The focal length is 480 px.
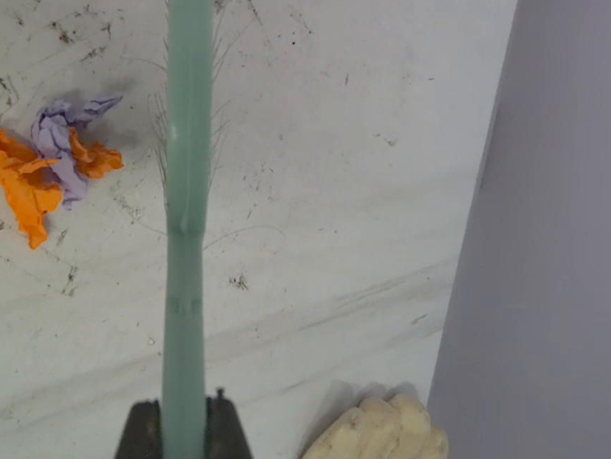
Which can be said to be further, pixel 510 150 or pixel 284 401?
pixel 510 150

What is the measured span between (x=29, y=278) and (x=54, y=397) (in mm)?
56

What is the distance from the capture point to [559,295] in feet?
1.472

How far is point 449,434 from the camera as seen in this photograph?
0.480 meters

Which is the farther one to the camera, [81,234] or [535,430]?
[535,430]

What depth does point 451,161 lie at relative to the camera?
39.4 cm

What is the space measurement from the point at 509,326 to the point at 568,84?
0.198 m

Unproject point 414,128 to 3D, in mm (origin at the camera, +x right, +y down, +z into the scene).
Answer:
(72, -68, 362)

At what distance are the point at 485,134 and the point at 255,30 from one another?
0.227m

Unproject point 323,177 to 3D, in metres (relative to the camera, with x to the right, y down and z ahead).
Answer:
(0.009, -0.032, 0.312)

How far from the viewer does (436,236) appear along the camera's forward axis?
39.4cm

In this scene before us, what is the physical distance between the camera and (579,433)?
1.403ft

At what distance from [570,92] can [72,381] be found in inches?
17.62

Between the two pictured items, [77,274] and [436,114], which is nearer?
[77,274]

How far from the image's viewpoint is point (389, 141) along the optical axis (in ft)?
1.140

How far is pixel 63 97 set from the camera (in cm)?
19.7

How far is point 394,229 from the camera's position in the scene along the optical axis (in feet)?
1.187

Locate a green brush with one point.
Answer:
[187,72]
